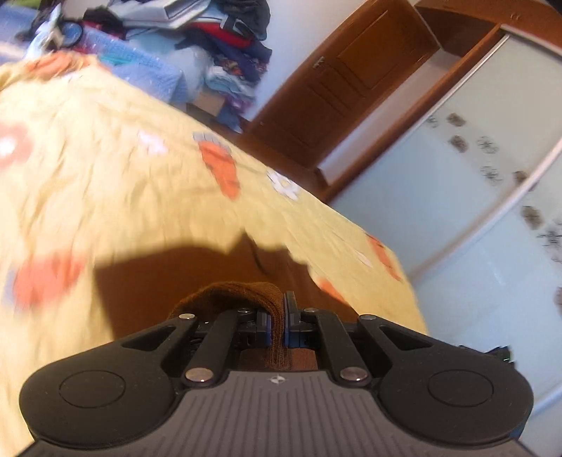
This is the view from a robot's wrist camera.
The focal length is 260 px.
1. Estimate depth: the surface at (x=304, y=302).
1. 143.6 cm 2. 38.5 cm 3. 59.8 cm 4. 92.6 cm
2
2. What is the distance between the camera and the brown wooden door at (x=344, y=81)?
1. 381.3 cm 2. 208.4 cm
2
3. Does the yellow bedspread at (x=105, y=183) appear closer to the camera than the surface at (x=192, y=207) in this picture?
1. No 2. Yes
2
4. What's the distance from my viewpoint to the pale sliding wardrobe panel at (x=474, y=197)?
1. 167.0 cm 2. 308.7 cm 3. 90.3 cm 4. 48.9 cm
3
